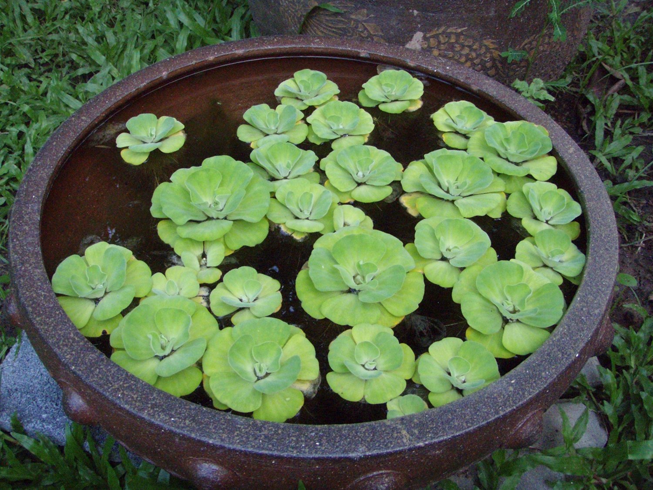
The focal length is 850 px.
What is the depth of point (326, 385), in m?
0.843
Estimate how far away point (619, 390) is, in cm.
111.4
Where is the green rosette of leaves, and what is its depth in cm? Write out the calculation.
Pixel: (359, 279)
Edge pixels: (297, 275), (423, 282)
Span in the image = sqrt((423 - 297)**2 + (282 - 275)**2) = 126 px
Real span ~ 13.0 cm
Depth = focal length * real span / span in the image = 850 * 13.0 / 126 = 87.7 cm
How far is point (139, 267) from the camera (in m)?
0.894
